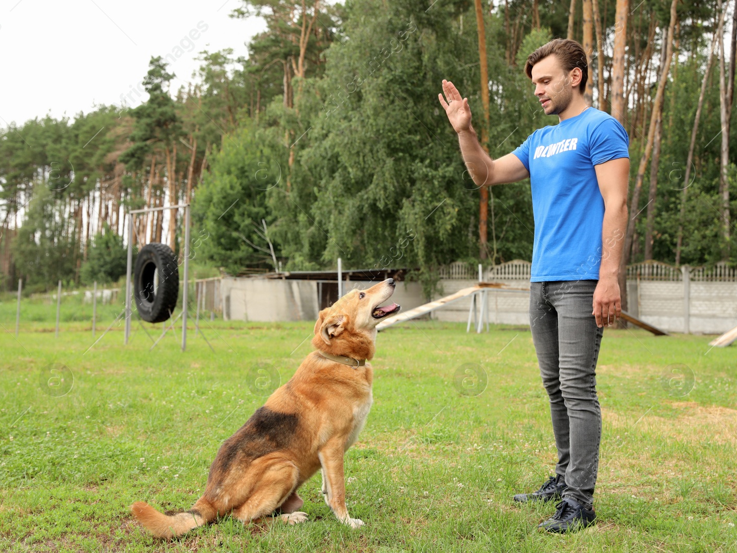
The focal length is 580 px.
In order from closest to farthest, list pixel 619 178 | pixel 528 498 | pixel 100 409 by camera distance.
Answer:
pixel 619 178
pixel 528 498
pixel 100 409

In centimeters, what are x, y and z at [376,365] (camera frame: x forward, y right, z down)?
(990, 13, 152)

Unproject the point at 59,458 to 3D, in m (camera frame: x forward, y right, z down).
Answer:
(4.39, -2.36, 1.39)

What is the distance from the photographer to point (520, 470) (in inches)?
158

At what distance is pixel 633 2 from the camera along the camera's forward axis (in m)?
23.8

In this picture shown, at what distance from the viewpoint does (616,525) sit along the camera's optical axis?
3.07 m

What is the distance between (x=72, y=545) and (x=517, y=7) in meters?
30.0

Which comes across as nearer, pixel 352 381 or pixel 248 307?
pixel 352 381

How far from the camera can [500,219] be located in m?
24.0

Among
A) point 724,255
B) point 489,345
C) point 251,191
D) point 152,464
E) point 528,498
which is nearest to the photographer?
point 528,498

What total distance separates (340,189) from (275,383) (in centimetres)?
1537

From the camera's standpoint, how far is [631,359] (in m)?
11.2

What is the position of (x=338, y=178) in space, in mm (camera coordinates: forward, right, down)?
(22388, -1167, -3801)

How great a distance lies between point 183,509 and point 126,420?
2.61 m

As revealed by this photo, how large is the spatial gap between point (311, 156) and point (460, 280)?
778 cm

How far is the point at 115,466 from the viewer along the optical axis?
4.22m

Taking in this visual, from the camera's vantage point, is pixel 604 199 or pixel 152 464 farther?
pixel 152 464

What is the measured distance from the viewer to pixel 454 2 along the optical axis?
2237cm

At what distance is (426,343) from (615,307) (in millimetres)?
11062

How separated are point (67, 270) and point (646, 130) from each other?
46068mm

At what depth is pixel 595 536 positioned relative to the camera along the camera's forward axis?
282cm

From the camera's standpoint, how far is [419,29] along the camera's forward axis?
21.6 meters

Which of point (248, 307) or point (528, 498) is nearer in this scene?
point (528, 498)
